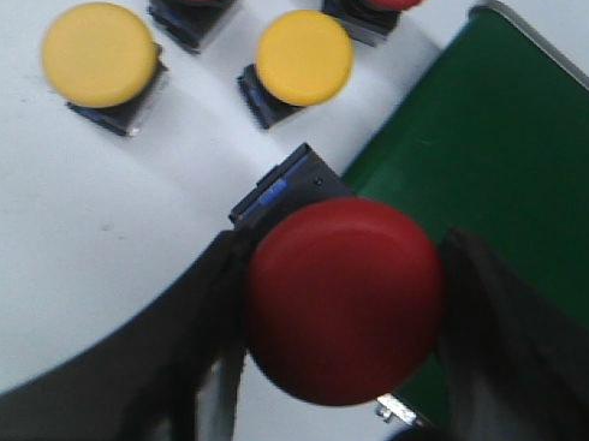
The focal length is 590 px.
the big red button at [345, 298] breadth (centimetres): 3.7
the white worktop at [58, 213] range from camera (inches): 10.6
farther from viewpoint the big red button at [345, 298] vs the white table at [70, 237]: white table
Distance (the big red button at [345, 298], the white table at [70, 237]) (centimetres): 20.3
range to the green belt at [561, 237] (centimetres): 24.7
